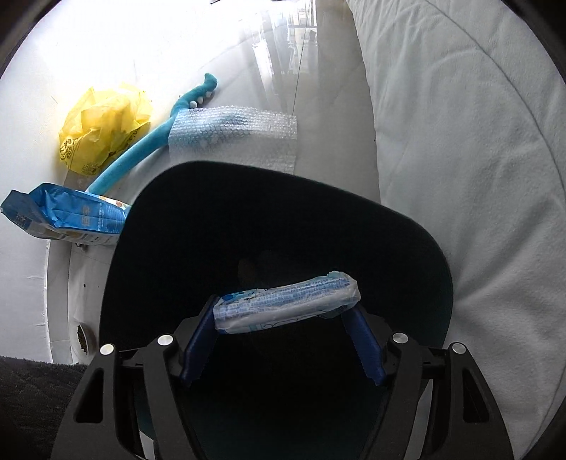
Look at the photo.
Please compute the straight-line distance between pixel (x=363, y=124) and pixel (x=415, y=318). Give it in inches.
About 18.0 inches
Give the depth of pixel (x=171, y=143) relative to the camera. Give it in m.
About 0.423 meters
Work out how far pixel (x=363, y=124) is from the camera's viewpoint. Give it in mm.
About 425 millimeters
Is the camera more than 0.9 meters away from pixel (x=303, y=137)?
No
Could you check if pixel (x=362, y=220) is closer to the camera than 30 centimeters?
Yes
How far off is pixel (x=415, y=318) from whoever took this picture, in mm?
About 106 millimeters
